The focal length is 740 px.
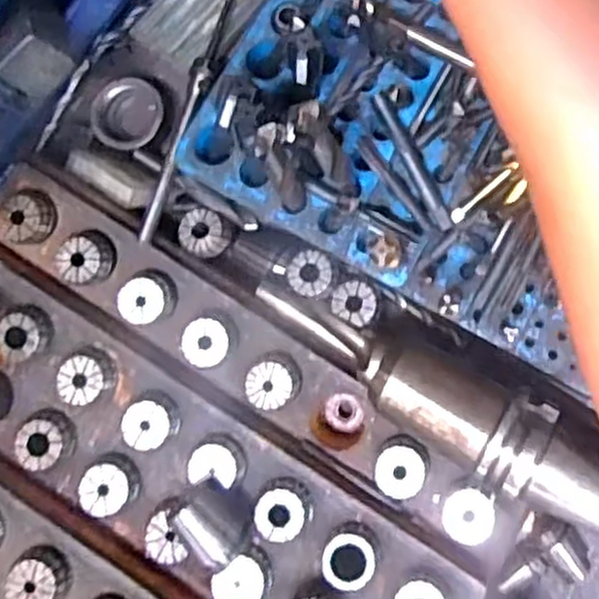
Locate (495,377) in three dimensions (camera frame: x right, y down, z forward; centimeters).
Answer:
(11.3, 4.3, 42.8)

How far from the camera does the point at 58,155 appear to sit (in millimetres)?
509

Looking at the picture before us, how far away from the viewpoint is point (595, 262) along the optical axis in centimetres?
22.3

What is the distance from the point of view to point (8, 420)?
490 millimetres

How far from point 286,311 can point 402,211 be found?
92 millimetres

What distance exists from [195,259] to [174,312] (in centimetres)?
3.4

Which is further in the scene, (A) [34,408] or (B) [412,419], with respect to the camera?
(A) [34,408]

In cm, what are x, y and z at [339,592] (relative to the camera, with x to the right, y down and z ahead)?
(2.7, 15.4, 44.7)

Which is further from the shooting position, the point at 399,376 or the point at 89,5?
the point at 89,5

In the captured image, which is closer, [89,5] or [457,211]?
[457,211]

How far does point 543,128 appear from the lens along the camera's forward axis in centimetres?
21.8

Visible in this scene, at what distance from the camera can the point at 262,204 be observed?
1.493 ft

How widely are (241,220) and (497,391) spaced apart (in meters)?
0.181

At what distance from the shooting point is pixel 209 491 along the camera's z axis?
0.449 metres

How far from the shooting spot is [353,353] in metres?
0.447

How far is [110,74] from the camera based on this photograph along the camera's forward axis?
526mm

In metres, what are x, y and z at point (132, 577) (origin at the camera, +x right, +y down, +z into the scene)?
(-0.084, 0.142, 0.460)

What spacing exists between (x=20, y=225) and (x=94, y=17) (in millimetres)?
145

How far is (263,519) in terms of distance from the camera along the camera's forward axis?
44.8 cm

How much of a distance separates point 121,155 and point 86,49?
0.077 meters

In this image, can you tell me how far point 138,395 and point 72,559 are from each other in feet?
0.286
